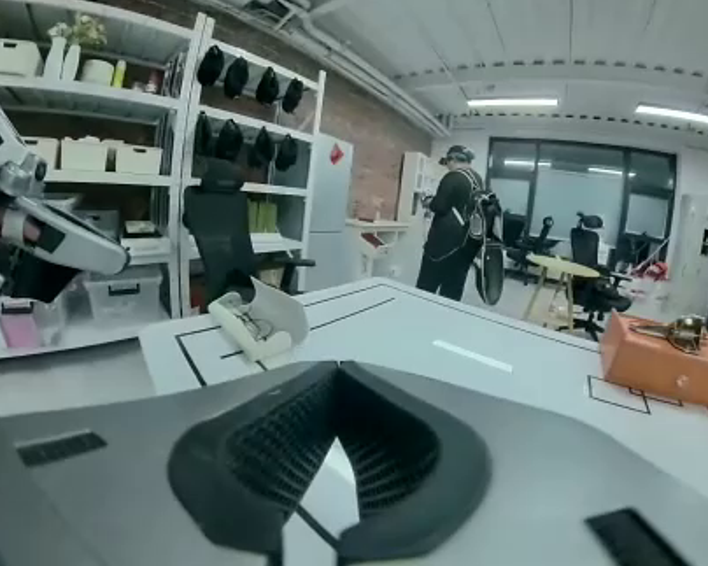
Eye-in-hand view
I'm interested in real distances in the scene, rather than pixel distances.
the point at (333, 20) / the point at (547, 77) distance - 2.56 m.
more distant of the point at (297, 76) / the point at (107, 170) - The point at (297, 76).
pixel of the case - (246, 319)
